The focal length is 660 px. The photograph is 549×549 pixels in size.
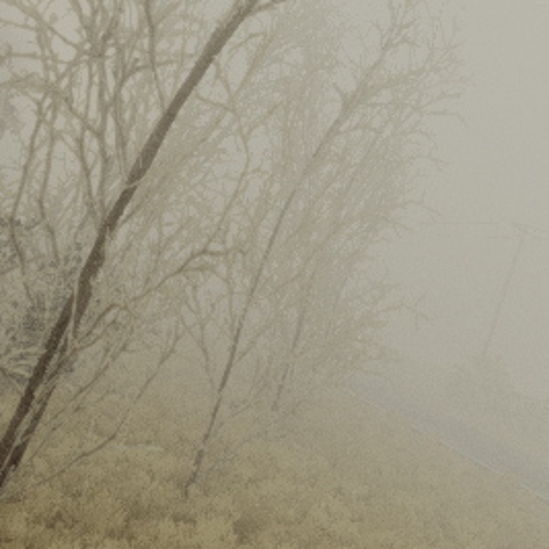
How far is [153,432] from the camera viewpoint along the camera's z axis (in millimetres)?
13582

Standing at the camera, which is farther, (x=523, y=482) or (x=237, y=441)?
(x=523, y=482)

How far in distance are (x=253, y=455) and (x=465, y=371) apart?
31580mm

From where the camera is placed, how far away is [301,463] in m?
14.7

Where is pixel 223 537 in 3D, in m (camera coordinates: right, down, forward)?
(-0.64, 3.87, 10.94)

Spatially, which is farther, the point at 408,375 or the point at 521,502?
the point at 408,375

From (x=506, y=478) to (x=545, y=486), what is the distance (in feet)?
9.96

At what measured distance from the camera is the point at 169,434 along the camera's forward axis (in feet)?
45.8

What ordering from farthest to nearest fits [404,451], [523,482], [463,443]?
[463,443] → [523,482] → [404,451]

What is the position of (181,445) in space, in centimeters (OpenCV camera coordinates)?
(-175, 341, 1487)

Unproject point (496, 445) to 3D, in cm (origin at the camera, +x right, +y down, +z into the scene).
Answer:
(954, 704, 2796)

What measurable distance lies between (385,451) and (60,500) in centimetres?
1084

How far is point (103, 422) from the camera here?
47.3ft

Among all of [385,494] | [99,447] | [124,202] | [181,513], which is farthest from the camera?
[385,494]

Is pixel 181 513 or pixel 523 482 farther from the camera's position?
pixel 523 482

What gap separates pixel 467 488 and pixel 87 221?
41.2 feet

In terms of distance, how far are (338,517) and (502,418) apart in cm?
2983

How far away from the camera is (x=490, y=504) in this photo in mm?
17222

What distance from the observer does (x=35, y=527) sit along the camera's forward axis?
886 centimetres

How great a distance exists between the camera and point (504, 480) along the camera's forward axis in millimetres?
20535

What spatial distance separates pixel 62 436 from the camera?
41.4ft
